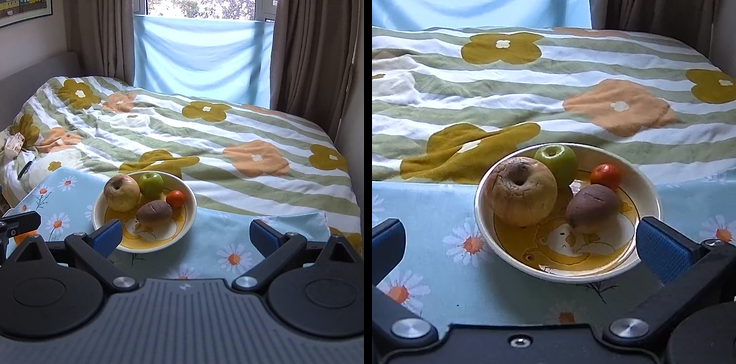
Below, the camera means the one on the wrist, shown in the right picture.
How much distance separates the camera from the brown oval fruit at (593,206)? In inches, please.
roughly 14.5 in
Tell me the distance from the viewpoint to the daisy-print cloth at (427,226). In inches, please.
roughly 15.6 in
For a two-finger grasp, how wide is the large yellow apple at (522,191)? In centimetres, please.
roughly 6.5 cm
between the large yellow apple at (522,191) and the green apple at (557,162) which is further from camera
the green apple
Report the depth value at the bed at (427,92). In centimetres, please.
roughly 100.7 cm
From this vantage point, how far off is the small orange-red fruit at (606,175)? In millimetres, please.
roughly 415 mm
